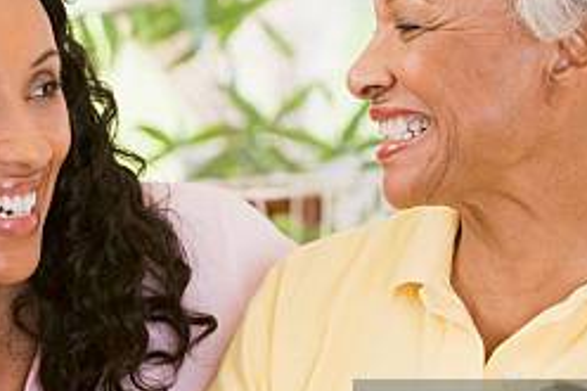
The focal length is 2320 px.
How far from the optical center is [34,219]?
187 cm

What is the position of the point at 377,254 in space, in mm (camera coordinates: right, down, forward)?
(68, 48, 1881)

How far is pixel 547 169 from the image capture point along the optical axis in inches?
69.9

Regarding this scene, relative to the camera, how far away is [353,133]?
129 inches

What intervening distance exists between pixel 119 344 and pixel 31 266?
0.40 ft

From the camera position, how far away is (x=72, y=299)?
76.7 inches

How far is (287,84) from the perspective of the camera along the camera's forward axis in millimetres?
3495

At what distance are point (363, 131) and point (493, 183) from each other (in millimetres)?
1636

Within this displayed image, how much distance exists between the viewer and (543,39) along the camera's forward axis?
1.74 m

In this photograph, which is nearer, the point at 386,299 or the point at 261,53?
the point at 386,299

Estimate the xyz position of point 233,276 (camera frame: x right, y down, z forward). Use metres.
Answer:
(-0.05, 0.07, 2.01)

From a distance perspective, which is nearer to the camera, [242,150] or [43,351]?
[43,351]

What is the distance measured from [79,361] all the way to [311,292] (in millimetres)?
216

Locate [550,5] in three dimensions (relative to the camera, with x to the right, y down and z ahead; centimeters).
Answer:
(19, -14, 172)

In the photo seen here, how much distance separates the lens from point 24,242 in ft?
6.07

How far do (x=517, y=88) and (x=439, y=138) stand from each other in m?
0.07

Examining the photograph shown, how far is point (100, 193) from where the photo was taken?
197cm

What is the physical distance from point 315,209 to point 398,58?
122cm

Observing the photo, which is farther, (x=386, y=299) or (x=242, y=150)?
(x=242, y=150)

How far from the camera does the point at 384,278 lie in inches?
73.0

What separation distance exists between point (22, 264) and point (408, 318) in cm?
31
